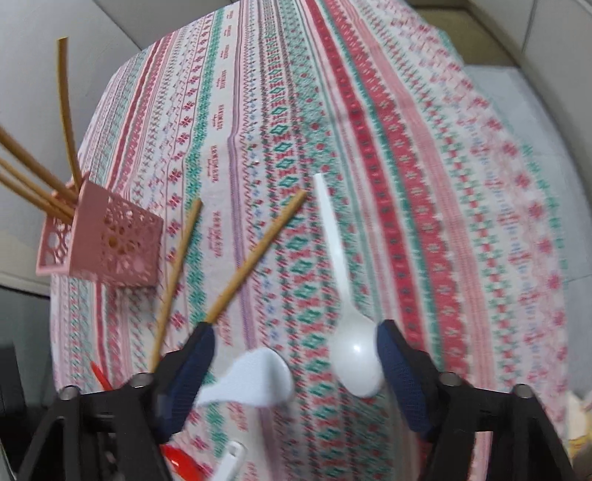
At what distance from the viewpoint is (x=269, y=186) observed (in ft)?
0.68

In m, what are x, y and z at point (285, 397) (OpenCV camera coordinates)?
(-0.005, 0.106, 0.165)

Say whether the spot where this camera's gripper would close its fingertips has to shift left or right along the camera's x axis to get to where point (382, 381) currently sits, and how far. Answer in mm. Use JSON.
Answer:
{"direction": "right", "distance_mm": 56}

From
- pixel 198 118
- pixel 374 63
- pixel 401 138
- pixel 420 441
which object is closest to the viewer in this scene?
pixel 420 441

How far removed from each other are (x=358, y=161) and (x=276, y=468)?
9.87 inches

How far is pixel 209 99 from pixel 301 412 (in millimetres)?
327

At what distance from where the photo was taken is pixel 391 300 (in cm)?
16.3

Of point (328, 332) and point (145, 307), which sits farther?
point (145, 307)

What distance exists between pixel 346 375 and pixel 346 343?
0.02 m

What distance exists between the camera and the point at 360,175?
0.19 metres

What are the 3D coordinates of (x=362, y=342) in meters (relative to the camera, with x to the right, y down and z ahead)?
(0.044, 0.061, 0.157)

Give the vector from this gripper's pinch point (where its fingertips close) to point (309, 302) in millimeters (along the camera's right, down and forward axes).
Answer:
(10, 2, 49)

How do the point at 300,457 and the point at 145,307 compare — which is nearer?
the point at 300,457

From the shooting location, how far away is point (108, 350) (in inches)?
8.56

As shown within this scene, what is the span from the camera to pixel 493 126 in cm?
16.4

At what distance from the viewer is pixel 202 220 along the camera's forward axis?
0.22 metres

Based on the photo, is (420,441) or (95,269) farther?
(95,269)

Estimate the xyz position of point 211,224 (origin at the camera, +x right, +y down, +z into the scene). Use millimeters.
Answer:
(-70, -19, 215)

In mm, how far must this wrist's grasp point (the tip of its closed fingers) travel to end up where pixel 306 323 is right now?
49

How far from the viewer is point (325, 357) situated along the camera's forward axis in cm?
16.6

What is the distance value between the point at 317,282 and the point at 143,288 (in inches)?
6.55

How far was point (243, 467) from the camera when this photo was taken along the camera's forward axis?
0.16 m

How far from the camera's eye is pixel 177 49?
1.099ft

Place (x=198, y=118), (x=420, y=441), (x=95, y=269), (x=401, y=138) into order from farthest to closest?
(x=198, y=118) → (x=401, y=138) → (x=95, y=269) → (x=420, y=441)

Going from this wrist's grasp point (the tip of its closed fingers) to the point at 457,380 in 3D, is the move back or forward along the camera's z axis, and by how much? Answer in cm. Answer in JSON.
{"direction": "back", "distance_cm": 6.3}

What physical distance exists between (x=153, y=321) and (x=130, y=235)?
3.15 inches

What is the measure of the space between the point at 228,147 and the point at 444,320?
0.23 meters
